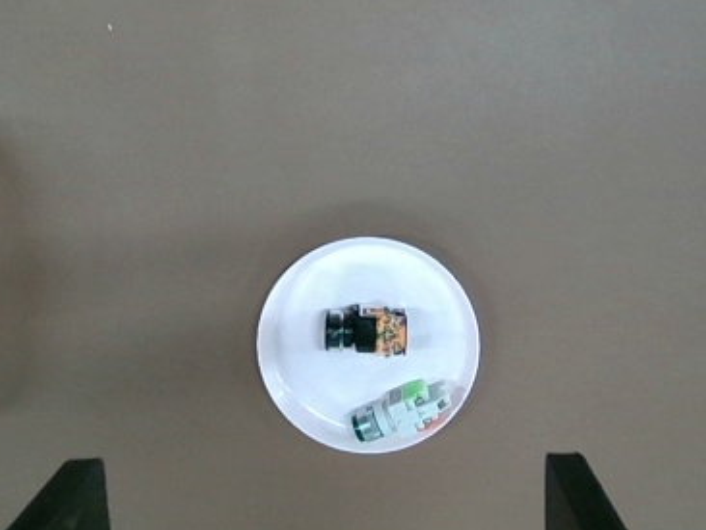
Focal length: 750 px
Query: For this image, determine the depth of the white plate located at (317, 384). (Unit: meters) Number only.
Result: 0.635
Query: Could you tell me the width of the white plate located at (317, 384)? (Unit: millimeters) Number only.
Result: 183
